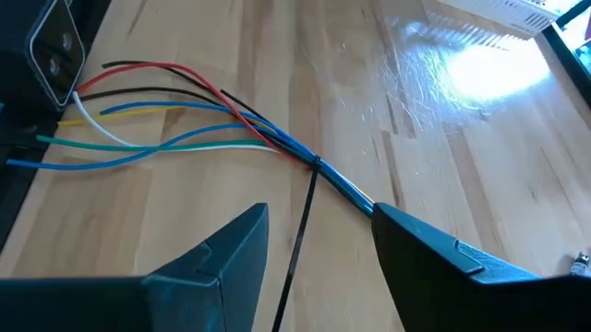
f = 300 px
Do you have the ziptie in sight? Answer: Yes.
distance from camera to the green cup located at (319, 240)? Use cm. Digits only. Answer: No green cup visible.
